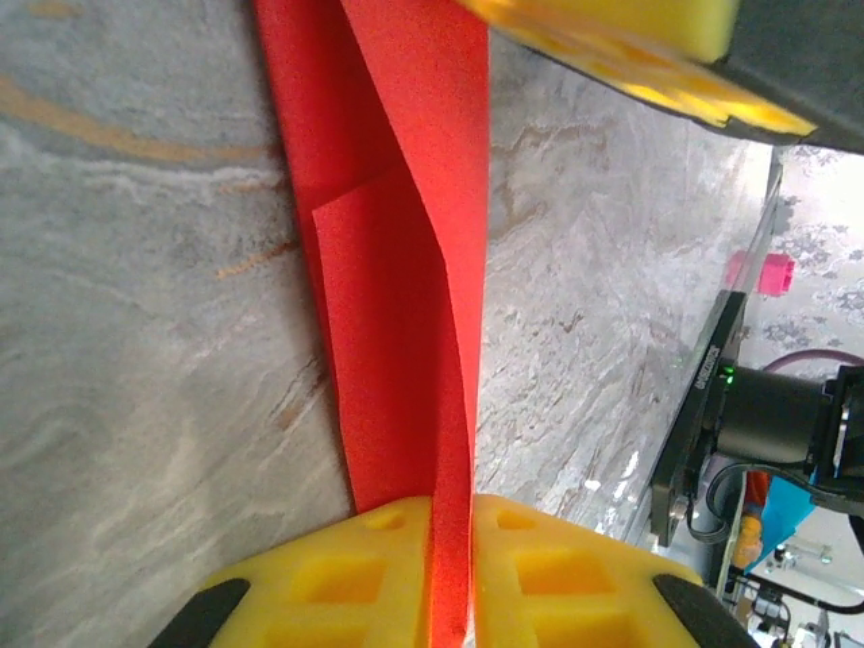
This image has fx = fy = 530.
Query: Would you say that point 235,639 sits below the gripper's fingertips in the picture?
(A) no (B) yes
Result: (B)
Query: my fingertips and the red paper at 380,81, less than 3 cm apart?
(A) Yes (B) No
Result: (B)
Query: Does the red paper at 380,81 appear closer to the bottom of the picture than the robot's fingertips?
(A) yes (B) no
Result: (B)
